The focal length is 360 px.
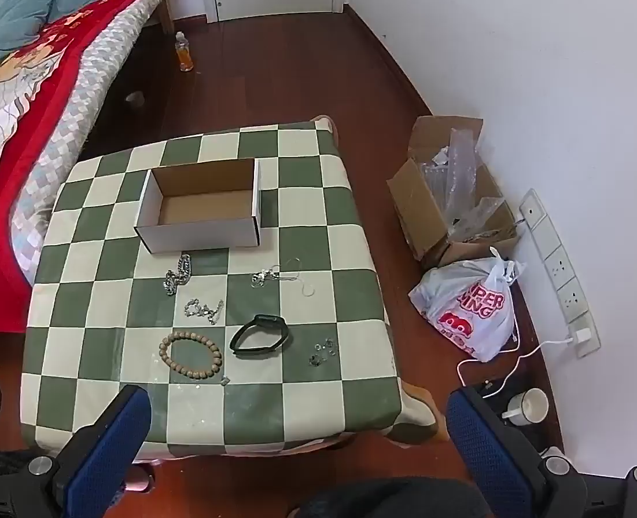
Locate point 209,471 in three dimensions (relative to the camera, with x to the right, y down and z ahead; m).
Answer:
(-0.255, 0.502, 0.710)

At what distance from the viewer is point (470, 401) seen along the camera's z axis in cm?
9.0

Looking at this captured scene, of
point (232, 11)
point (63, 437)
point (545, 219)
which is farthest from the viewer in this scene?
point (232, 11)

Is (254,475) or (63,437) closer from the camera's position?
(63,437)

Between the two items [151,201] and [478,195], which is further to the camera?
[478,195]

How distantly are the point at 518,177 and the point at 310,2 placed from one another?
1.98 meters

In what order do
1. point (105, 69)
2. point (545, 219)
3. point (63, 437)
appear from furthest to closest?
point (105, 69) > point (545, 219) > point (63, 437)

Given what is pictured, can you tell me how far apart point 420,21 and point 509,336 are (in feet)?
4.07

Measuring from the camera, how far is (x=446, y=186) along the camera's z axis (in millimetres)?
1031

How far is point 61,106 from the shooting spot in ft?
2.31

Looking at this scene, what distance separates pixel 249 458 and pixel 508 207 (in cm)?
94.8

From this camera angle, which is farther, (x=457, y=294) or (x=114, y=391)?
(x=457, y=294)

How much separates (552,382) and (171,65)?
2168 millimetres

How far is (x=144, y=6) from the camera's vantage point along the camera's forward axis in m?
1.21

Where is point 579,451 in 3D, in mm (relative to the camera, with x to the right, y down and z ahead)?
(673, 461, 622)

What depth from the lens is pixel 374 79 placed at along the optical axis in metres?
1.58

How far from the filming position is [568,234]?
0.70 metres

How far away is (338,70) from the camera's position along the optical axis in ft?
5.25

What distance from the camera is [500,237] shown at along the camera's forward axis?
86.6cm

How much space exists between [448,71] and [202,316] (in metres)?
1.18

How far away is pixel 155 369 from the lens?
1.382 feet

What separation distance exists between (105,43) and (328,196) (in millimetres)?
1087

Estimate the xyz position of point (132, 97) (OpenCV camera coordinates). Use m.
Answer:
(-0.867, -0.791, 1.407)
